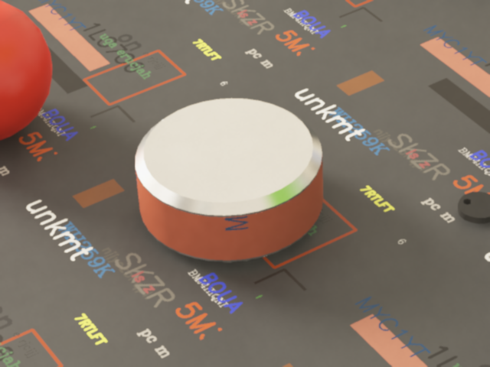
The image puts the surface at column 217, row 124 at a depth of 79.6 centimeters.
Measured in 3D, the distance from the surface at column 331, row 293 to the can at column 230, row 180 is 6.8 centimeters.
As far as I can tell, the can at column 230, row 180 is 76.4 centimeters from the camera.
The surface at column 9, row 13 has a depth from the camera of 82.7 centimeters.
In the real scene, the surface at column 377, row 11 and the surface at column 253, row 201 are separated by 21.2 centimeters, point to point.
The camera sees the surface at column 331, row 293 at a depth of 75.5 centimeters.
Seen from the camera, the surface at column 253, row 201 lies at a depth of 75.3 centimeters.
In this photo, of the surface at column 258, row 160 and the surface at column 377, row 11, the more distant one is the surface at column 377, row 11.
